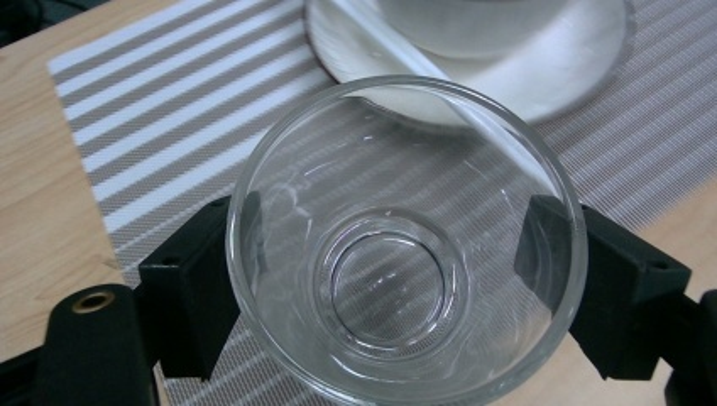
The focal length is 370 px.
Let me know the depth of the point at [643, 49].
22.1 cm
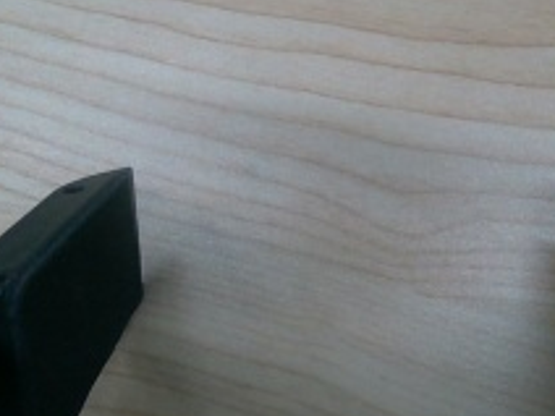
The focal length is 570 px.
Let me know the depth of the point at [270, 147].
14.2 cm
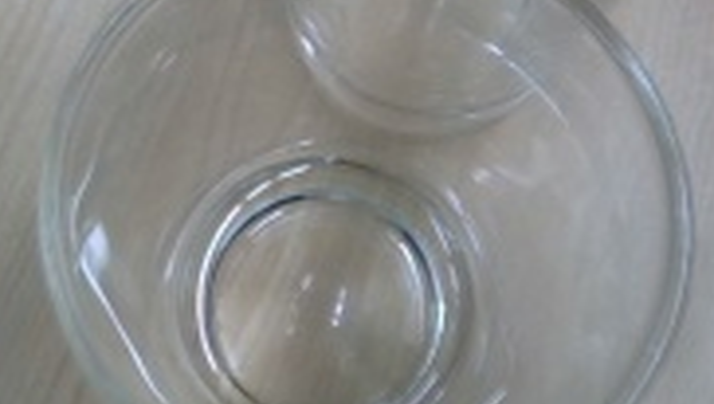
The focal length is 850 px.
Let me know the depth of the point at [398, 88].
18.3 cm
